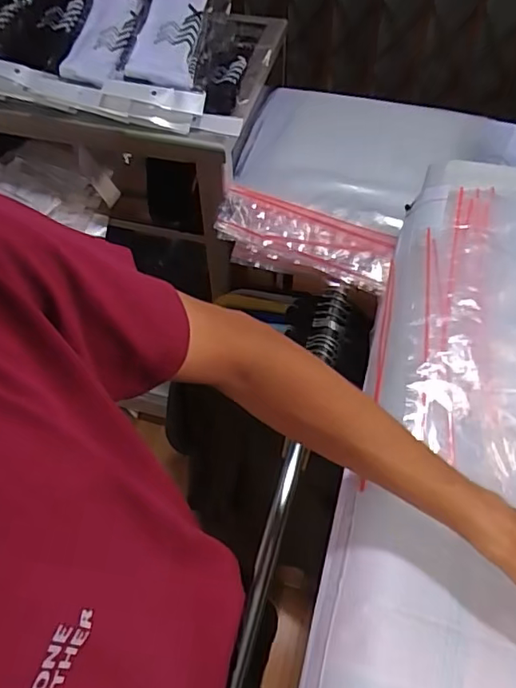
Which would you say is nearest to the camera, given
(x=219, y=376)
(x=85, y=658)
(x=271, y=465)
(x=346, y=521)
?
(x=85, y=658)

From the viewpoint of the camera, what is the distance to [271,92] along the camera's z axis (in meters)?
0.938

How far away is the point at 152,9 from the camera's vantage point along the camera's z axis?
2.538ft

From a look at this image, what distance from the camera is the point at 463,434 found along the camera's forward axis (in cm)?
50.8

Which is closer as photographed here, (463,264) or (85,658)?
(85,658)

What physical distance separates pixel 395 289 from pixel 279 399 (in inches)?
9.73

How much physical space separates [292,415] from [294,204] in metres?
0.441

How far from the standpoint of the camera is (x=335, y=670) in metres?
0.423

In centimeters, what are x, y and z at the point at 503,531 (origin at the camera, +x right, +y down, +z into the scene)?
(17.5, 13.3, 40.1)

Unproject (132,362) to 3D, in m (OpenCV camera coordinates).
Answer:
(-0.079, 0.011, 0.345)

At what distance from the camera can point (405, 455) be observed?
426 mm

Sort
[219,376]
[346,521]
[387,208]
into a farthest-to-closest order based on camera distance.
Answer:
[387,208], [346,521], [219,376]

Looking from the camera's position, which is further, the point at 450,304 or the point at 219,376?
the point at 450,304

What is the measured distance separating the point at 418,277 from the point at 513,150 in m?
0.428

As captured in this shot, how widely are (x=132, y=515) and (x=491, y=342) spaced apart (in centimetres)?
39.9

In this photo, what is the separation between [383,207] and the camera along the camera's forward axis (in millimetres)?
779

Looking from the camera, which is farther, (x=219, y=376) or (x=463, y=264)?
(x=463, y=264)

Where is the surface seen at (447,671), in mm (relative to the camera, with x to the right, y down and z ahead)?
(137, 235, 408)

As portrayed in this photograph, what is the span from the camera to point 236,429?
109.2 cm

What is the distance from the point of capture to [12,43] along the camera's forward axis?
769 millimetres

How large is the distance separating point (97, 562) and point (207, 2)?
0.782 m

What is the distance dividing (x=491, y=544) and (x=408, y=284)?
290 mm

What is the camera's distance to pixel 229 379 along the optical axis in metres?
0.428
